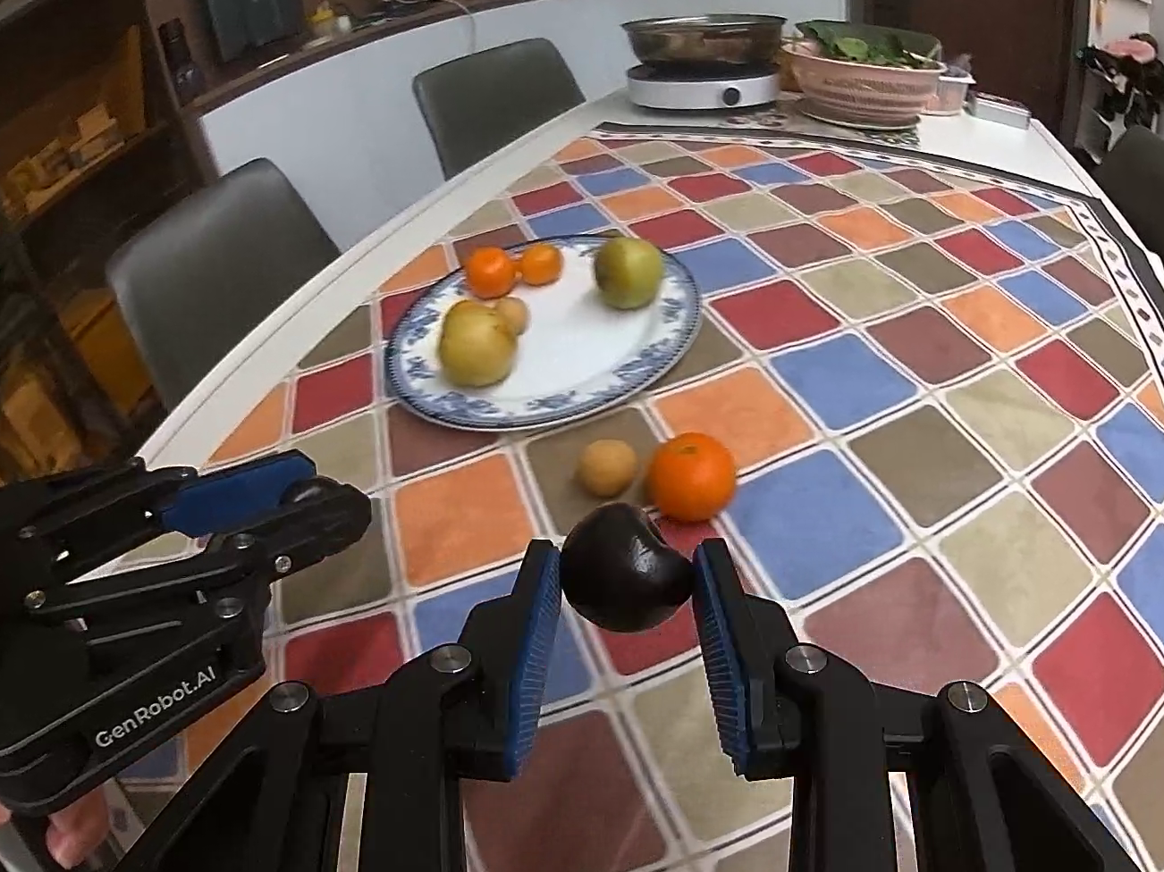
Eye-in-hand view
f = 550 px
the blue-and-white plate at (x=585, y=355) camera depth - 0.342 meters
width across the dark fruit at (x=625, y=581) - 0.027 meters
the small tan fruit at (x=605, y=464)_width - 0.028 meters
